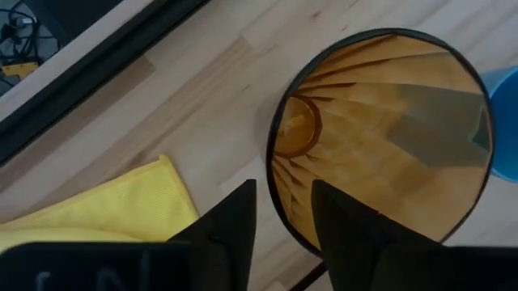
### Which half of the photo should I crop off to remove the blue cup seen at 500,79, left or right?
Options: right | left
right

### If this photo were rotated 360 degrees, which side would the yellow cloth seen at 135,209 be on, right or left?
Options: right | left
left

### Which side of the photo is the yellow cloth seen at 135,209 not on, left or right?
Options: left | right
right

